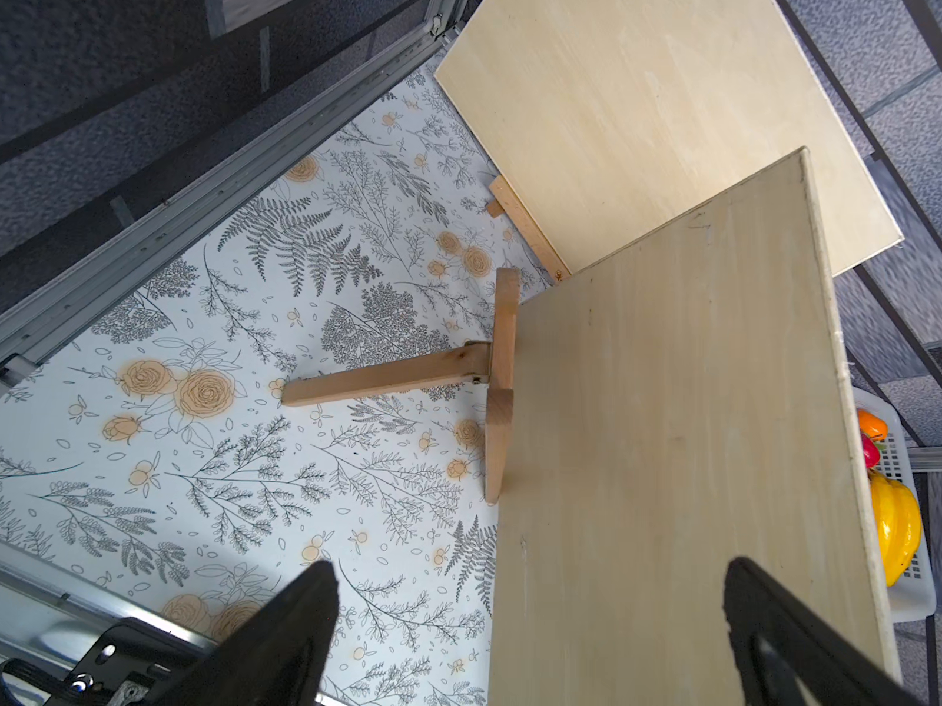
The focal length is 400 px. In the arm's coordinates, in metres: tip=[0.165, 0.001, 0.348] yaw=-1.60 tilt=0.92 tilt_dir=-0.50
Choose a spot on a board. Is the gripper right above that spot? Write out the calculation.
Board: at (683, 459)
Spot straight below the gripper: (343, 512)
Offset right in the picture ≈ 0.162 m
Offset up in the picture ≈ 0.035 m
Picture right, in the arm's axes = (cos(yaw), sin(yaw)) = (cos(-1.60), sin(-1.60)) = (-0.029, -1.000)
Picture up, in the arm's axes = (-sin(yaw), cos(yaw)) = (1.000, -0.029)
Move = offset right · picture right + offset up · picture up = 0.162 · (-0.029, -1.000) + 0.035 · (1.000, -0.029) = (0.030, -0.163) m
New position = tip + move = (0.165, 0.001) + (0.030, -0.163) = (0.195, -0.162) m
Distance to move = √(0.030² + (-0.163)²) = 0.166 m
Lined up (within 0.02 m)? 0.166 ≥ 0.02, so no
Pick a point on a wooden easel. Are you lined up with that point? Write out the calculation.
Wooden easel: at (480, 361)
Spot straight below the gripper: (343, 512)
Offset right in the picture ≈ 0.044 m
Offset up in the picture ≈ 0.091 m
Picture right, in the arm's axes = (cos(yaw), sin(yaw)) = (cos(-1.60), sin(-1.60)) = (-0.029, -1.000)
Picture up, in the arm's axes = (-sin(yaw), cos(yaw)) = (1.000, -0.029)
Move = offset right · picture right + offset up · picture up = 0.044 · (-0.029, -1.000) + 0.091 · (1.000, -0.029) = (0.090, -0.047) m
New position = tip + move = (0.165, 0.001) + (0.090, -0.047) = (0.255, -0.046) m
Distance to move = √(0.090² + (-0.047)²) = 0.102 m
Lined up (within 0.02 m)? 0.102 ≥ 0.02, so no
